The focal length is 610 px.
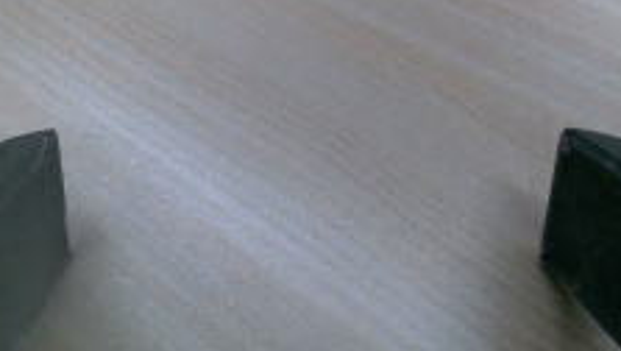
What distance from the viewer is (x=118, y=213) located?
10.5 cm

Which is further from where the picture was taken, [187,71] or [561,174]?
[187,71]

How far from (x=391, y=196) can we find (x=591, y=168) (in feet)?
0.121

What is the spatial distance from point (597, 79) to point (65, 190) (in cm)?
10.4

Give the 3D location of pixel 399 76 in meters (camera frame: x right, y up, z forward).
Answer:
(0.017, 0.020, 0.121)

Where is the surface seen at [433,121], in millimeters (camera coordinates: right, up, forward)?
(23, 10, 117)

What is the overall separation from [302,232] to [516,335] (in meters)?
0.038

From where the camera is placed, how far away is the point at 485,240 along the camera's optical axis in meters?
0.108

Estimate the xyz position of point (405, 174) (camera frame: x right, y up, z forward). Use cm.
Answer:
(1.7, 0.0, 11.2)

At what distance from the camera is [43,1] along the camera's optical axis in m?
0.122

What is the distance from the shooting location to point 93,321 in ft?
0.320

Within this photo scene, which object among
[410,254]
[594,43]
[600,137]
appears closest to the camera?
[600,137]

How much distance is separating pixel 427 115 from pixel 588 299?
0.136ft

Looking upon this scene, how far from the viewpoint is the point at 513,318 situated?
0.103 metres

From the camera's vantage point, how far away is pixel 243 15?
0.407 ft

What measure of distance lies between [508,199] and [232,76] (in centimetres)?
5.6

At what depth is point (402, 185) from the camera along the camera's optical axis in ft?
0.365

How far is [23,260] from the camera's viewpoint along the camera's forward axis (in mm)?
74

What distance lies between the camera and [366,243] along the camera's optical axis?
10.6cm

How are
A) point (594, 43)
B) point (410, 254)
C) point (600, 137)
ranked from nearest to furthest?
1. point (600, 137)
2. point (410, 254)
3. point (594, 43)

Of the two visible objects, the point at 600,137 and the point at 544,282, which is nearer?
the point at 600,137

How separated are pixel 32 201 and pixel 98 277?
1.12 inches
